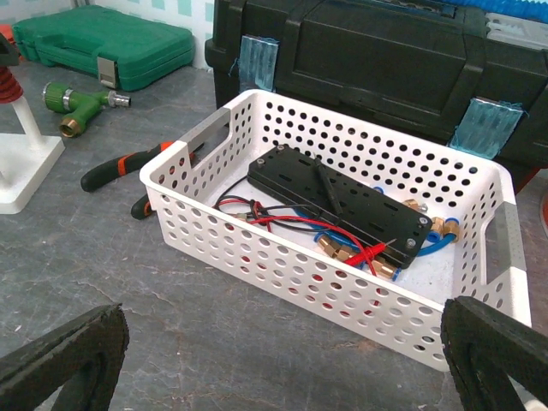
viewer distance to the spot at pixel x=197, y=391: 22.9 cm.
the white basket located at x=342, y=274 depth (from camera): 23.3 cm.
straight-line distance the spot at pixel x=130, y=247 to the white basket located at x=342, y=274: 19.8 cm.
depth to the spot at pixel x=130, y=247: 31.0 cm.
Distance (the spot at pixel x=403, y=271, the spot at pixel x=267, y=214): 14.6 cm.
